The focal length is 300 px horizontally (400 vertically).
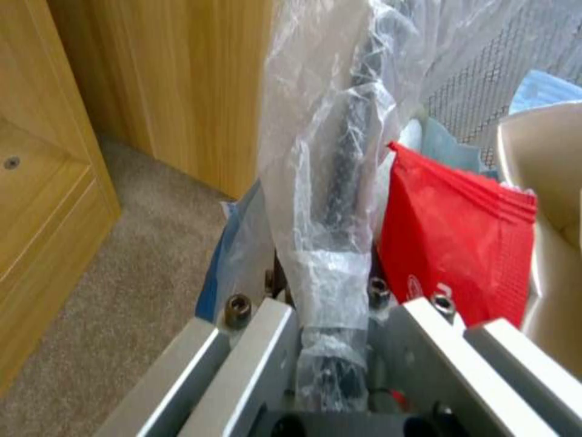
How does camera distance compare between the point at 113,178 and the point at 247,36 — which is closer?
the point at 247,36

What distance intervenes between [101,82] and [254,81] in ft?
0.777

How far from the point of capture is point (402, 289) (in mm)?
135

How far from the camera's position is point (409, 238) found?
133 mm

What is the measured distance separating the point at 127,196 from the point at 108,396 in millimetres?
207

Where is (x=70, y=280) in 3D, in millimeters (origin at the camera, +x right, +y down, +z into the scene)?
(-262, 52, 348)

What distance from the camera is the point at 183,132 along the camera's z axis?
41.4 cm

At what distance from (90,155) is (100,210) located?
0.061 meters

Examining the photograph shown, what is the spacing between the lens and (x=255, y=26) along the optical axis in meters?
0.308

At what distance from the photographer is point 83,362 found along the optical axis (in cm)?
32.7

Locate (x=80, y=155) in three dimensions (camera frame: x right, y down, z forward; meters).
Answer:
(-0.237, -0.058, 0.330)

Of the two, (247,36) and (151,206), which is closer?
(247,36)

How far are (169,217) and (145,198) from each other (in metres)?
0.044

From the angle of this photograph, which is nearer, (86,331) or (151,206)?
(86,331)

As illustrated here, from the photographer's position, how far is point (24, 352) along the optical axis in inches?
12.28

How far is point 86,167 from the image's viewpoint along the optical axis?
13.22 inches

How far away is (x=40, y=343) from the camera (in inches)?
12.84

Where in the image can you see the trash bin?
[347, 176]

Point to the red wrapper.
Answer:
(461,242)
